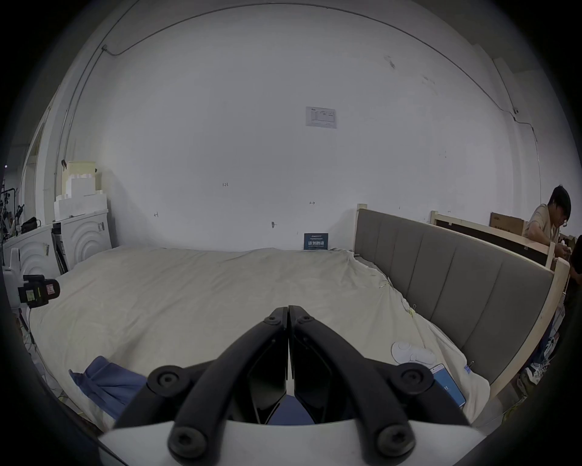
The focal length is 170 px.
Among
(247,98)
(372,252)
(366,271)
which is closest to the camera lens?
(366,271)

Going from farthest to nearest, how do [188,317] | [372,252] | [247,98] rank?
[247,98]
[372,252]
[188,317]

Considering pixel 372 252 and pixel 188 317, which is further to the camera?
pixel 372 252

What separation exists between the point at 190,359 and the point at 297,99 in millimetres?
1510

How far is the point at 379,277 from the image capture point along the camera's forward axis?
689mm

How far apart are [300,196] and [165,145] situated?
116.8 centimetres

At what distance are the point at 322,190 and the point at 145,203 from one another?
1.45 metres

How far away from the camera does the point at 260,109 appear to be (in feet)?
3.34

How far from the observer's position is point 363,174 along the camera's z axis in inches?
46.07

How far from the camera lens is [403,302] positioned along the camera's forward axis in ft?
1.64

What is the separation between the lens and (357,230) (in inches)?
43.46

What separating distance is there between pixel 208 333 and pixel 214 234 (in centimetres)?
89.2

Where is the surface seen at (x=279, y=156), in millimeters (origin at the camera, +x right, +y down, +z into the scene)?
(-83, -533, 1110)

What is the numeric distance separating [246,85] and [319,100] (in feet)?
1.85

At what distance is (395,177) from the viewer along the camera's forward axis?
3.882 feet

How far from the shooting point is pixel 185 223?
45.89 inches

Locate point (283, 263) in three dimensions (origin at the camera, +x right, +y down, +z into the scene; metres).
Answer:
(-0.045, 0.167, 0.949)

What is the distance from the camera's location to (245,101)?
3.254 feet

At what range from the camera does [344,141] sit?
3.630 feet

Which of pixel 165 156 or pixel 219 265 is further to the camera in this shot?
pixel 165 156

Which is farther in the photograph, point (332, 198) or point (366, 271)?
point (332, 198)

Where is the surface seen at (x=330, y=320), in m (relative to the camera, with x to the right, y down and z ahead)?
(0.125, 0.277, 0.494)

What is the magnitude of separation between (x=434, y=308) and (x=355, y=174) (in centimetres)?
102.5
